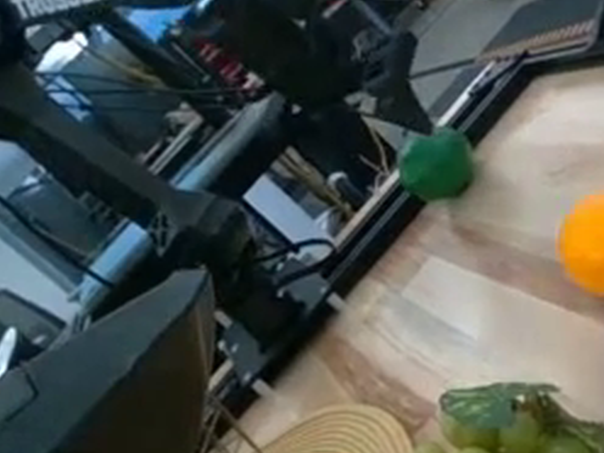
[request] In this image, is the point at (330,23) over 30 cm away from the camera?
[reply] yes
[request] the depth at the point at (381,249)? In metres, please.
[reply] 0.795 m
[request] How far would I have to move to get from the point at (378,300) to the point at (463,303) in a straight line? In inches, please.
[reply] 5.7 in
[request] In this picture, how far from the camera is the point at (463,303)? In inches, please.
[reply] 22.5 in
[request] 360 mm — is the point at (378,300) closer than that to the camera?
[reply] no
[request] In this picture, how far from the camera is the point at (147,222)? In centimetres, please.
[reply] 75.1 cm
